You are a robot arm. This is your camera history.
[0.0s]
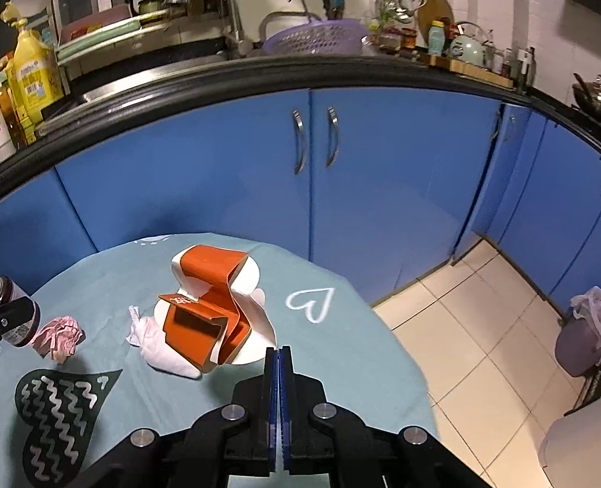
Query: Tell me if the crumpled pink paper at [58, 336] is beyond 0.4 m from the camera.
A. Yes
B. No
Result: B.
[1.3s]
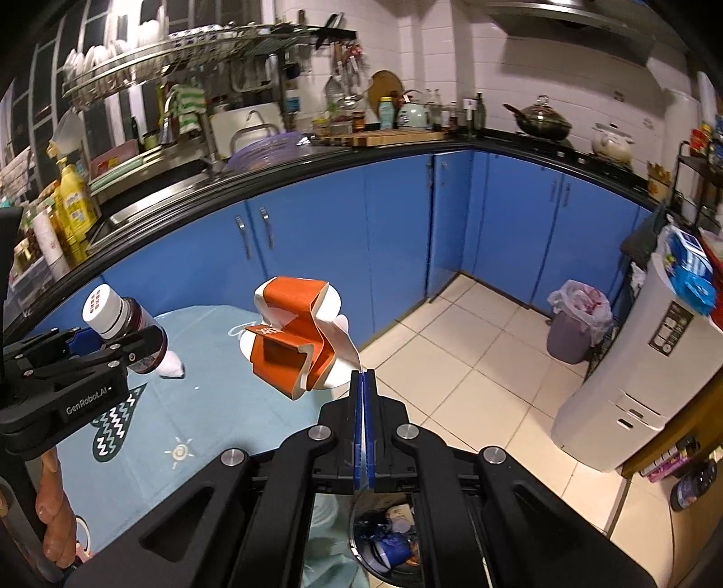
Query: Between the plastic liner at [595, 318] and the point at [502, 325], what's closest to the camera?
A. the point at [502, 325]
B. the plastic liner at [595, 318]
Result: B.
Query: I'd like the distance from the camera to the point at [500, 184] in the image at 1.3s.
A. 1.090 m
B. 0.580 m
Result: A.
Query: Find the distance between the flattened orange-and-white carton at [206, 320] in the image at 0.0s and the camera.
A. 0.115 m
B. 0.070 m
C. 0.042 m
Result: A.
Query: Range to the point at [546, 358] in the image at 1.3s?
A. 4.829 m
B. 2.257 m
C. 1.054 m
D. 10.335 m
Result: C.
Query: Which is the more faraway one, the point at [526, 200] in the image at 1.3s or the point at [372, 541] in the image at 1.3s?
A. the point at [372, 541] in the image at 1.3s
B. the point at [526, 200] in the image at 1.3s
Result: B.
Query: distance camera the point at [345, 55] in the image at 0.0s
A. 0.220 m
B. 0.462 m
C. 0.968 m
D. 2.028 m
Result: B.
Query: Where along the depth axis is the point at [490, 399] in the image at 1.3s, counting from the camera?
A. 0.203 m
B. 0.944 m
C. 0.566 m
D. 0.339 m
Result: B.
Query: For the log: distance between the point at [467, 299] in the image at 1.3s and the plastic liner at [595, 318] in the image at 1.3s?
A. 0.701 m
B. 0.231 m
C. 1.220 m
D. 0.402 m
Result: A.
